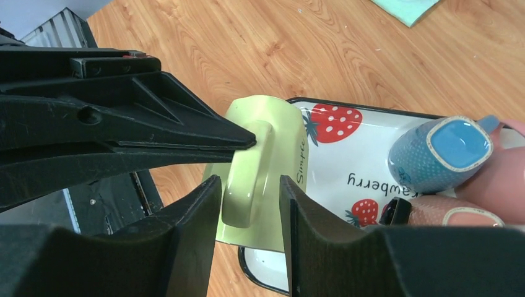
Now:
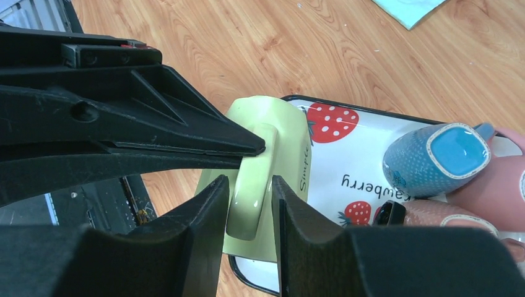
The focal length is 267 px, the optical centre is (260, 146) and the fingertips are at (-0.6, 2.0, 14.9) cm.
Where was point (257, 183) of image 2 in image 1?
[249, 174]
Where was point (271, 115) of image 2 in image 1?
[266, 112]
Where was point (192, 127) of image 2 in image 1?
[187, 125]
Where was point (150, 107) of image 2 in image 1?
[150, 110]
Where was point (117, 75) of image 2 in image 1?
[120, 82]
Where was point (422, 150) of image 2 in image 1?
[423, 145]
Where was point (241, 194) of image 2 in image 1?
[234, 185]
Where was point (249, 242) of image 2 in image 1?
[244, 229]
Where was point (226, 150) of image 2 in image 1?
[218, 144]
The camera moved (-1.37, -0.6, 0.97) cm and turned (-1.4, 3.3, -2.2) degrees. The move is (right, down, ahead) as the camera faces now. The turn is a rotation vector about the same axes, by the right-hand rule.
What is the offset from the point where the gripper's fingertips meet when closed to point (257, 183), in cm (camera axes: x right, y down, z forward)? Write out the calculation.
Same point in image 1: (249, 174)
Lens distortion: small
With the camera's turn undone = (249, 174) rotated by (1.4, -3.3, 2.2) degrees = (233, 167)
Shift in x = 233 - 257 = -24 px
Pixels from centre = 233 - 260 = -27 px
Depth = (focal length · move right - pixels from centre · move ahead) / shift = (267 · (-1.37) - (-27) · 0.97) / (-24) = (-365.79 - (-26.19)) / (-24) = -339.6 / (-24) = 14.2 cm
Right of the camera = (x - centre x) · depth / focal length = (257 - 260) · 14.2 / 267 = -0.2 cm
Down from the camera = (y - centre y) · depth / focal length = (183 - 146) · 14.2 / 267 = 2.0 cm
Offset = (right, down, depth) - fingertips = (-0.2, 2.0, 14.2) - (-0.6, 2.0, 14.9) = (0.4, 0.0, -0.7) cm
Between the fingers? yes
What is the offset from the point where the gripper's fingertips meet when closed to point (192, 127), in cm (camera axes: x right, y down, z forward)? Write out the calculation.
Same point in image 1: (187, 125)
Lens distortion: small
With the camera's turn undone = (187, 125) rotated by (1.4, -3.3, 2.2) degrees = (171, 115)
Shift in x = 171 - 192 = -21 px
Pixels from centre = 171 - 260 = -89 px
Depth = (focal length · move right - pixels from centre · move ahead) / shift = (267 · (-1.37) - (-89) · 0.97) / (-21) = (-365.79 - (-86.33)) / (-21) = -279.46 / (-21) = 13.3 cm
Right of the camera = (x - centre x) · depth / focal length = (192 - 260) · 13.3 / 267 = -3.4 cm
Down from the camera = (y - centre y) · depth / focal length = (127 - 146) · 13.3 / 267 = -0.9 cm
Offset = (right, down, depth) - fingertips = (-3.4, -0.9, 13.3) - (-0.6, 2.0, 14.9) = (-2.8, -2.9, -1.6) cm
Between the fingers? no
